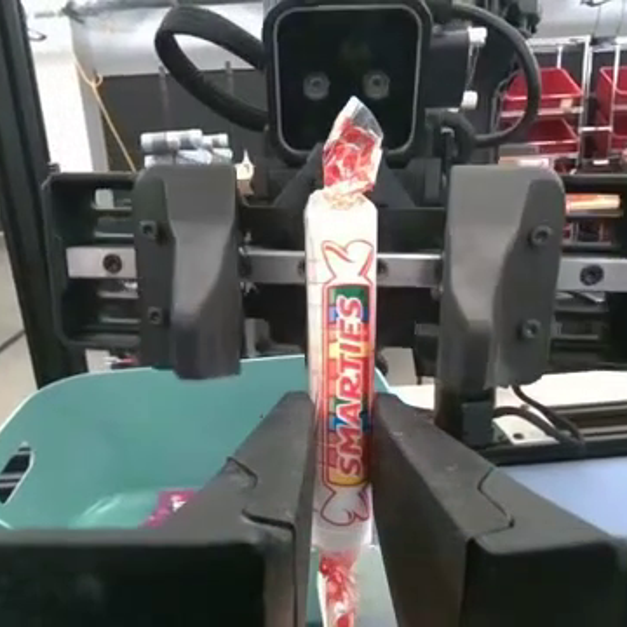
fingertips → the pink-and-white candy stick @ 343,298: 2.4 cm
